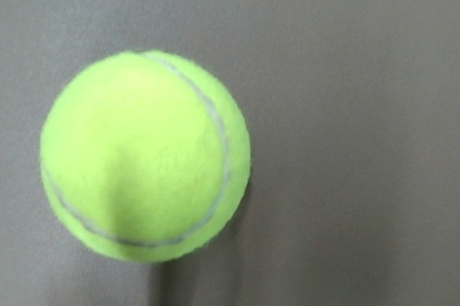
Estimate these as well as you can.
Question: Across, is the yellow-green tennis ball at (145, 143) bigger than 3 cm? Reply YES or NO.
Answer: YES.

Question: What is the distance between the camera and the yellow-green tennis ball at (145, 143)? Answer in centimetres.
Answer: 11.0 cm.

